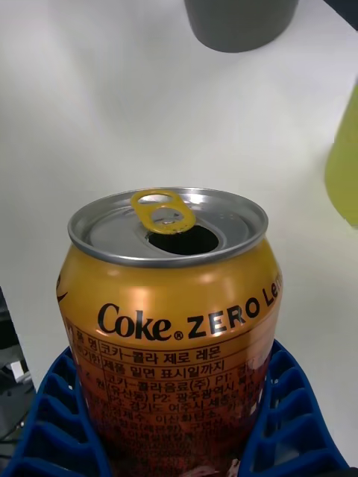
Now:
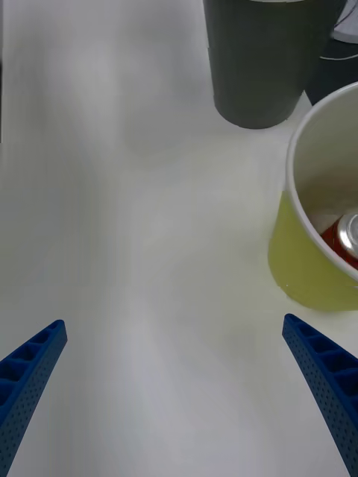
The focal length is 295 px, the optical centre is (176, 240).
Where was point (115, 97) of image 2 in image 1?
[75, 74]
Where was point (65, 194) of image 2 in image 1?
[58, 205]
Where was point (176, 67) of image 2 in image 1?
[134, 14]
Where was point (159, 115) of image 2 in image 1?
[134, 76]
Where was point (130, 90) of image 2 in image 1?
[90, 60]
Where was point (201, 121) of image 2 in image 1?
[186, 66]
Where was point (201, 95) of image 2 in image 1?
[175, 36]
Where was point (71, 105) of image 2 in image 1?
[29, 101]
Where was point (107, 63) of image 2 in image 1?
[51, 38]
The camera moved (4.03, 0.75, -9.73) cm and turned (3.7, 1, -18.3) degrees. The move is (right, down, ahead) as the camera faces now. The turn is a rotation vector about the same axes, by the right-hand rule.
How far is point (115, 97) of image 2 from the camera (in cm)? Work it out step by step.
Same point in image 1: (75, 74)
Lens distortion: too large to triangulate
Estimated depth ≈ 60.7 cm
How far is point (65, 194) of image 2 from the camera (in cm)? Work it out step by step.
Same point in image 1: (58, 205)
Lens distortion: small
With the camera's turn undone = (58, 205) rotated by (-3.7, -1, 18.3) degrees = (67, 188)
Parallax in y = 188 − 194 = -6 px, too small to triangulate
Estimated depth ≈ 52.8 cm
